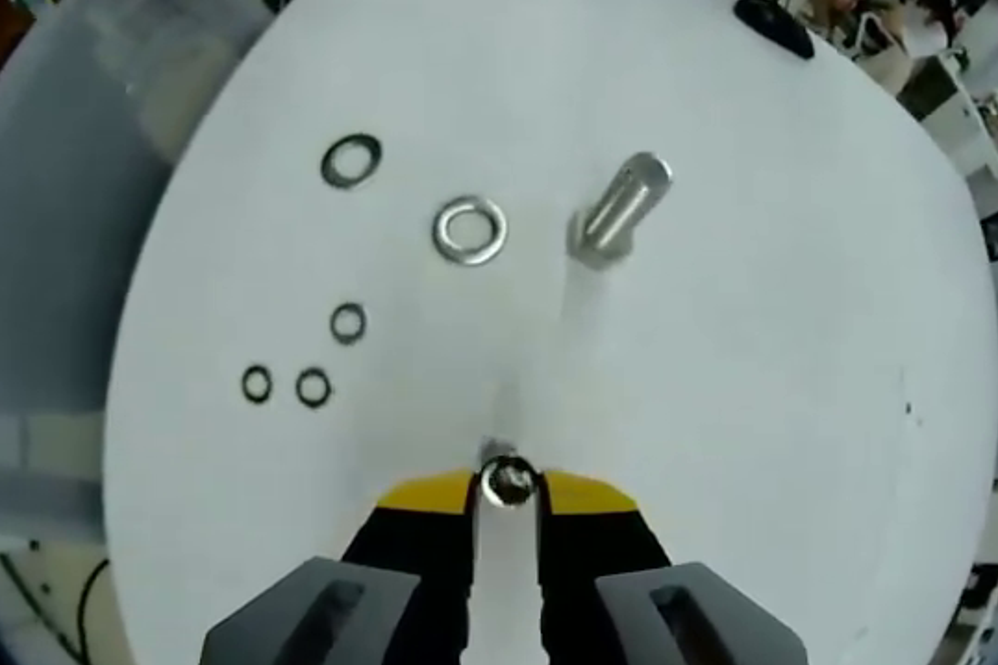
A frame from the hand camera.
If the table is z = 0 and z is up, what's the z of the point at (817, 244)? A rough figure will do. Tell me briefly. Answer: The point at (817, 244) is 0 inches above the table.
